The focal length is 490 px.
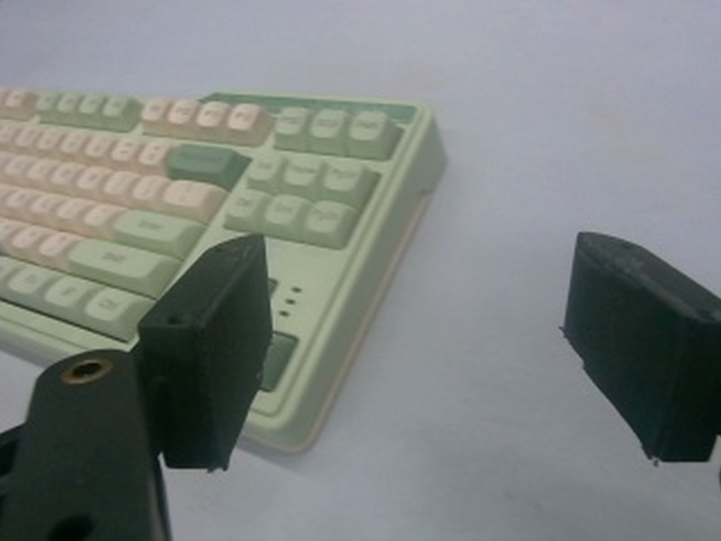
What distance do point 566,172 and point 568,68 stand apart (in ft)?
0.270

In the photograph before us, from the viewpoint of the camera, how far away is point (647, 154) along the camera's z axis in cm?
20.8

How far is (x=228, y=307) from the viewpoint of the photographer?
82 mm

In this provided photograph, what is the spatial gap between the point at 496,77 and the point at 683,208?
0.417 ft

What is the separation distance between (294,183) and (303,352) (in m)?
0.071

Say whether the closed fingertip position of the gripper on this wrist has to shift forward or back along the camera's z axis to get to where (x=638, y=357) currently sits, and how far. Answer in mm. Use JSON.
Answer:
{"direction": "back", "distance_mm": 32}

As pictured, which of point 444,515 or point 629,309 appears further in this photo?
point 444,515

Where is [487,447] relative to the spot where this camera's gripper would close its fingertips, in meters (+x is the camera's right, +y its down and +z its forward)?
(0.026, 0.049, 0.040)

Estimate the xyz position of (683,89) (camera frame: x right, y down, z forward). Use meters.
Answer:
(0.157, -0.088, 0.228)

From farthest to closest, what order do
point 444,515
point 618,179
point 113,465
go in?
point 618,179
point 444,515
point 113,465

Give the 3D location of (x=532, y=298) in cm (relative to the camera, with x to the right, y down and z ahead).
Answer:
(6.5, 1.1, 18.0)

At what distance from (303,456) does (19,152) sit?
9.40 inches

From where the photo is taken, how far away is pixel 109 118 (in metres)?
0.265

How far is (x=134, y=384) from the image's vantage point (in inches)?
2.63

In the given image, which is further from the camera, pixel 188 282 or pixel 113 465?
pixel 188 282

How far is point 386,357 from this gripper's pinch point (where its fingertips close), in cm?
7.4

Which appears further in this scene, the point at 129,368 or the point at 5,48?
the point at 5,48

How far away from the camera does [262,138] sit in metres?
0.226

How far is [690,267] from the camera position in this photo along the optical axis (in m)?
0.171

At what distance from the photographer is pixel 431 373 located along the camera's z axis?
0.566 ft

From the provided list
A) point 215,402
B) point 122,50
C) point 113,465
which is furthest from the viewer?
point 122,50

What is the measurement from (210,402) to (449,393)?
0.108 meters

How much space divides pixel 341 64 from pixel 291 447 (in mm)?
247

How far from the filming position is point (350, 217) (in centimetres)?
18.6

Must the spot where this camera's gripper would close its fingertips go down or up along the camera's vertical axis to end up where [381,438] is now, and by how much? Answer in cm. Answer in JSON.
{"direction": "down", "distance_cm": 4.9}

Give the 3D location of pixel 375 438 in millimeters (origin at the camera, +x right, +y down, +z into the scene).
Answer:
(5, 56, 162)

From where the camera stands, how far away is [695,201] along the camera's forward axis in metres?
0.188
